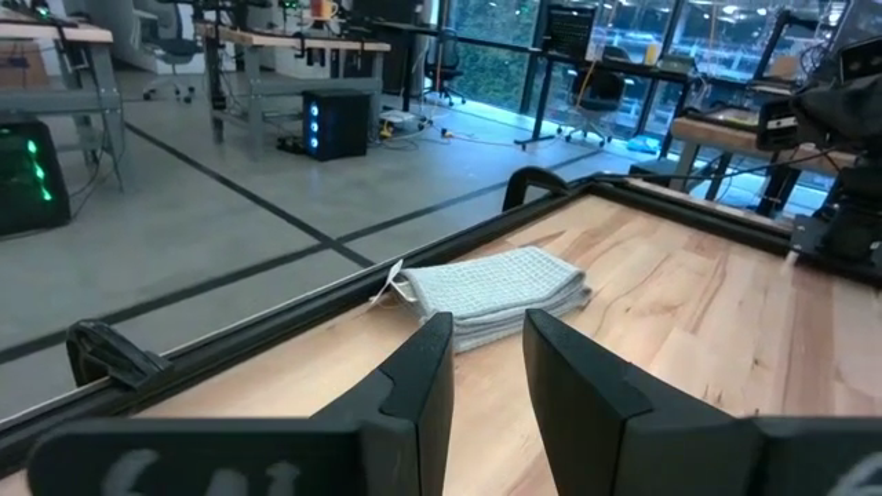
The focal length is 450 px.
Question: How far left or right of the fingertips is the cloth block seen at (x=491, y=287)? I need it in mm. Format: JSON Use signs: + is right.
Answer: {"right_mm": 32}

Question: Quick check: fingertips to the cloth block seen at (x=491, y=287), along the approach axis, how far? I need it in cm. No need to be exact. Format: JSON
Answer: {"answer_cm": 29}

